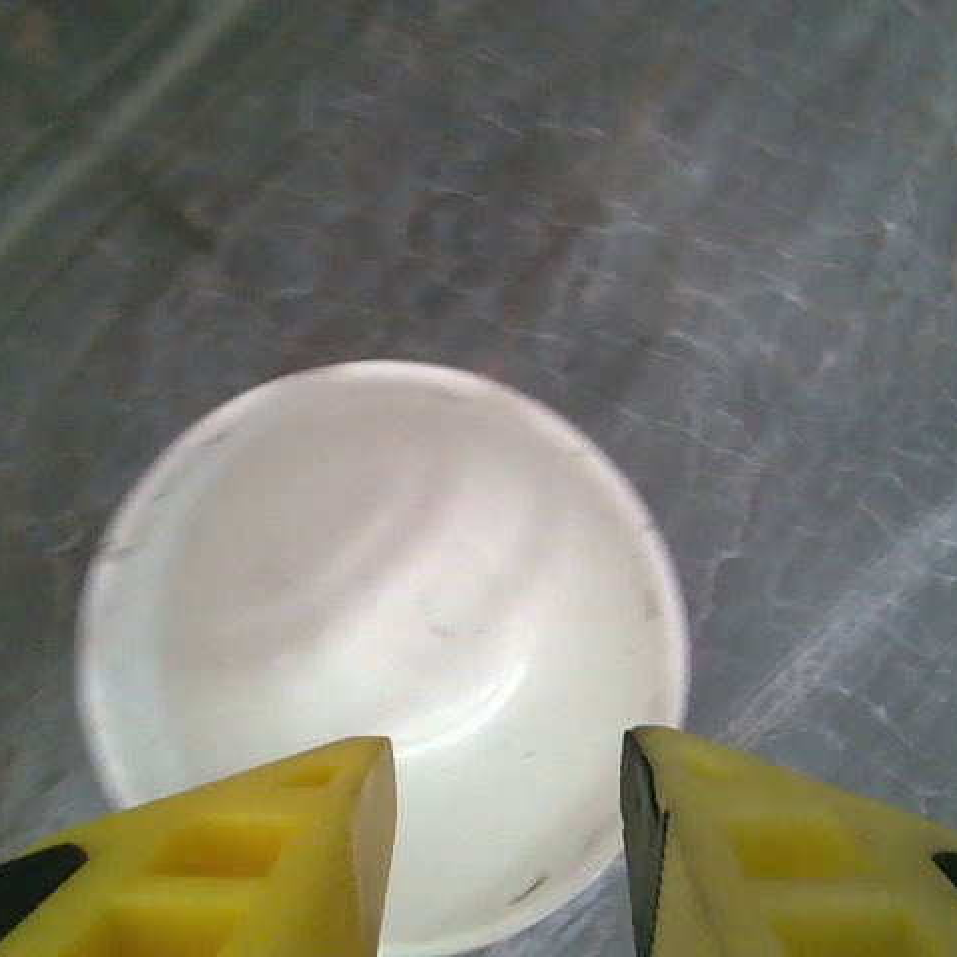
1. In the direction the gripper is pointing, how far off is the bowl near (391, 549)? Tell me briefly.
0.103 m or so.
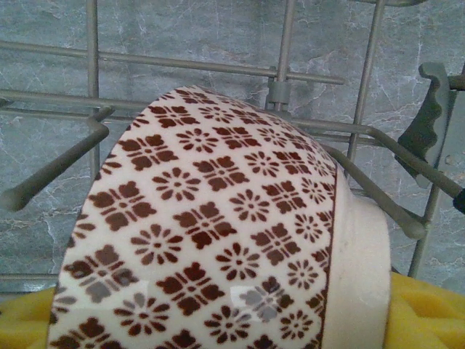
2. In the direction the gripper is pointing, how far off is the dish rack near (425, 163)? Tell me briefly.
0.031 m or so.
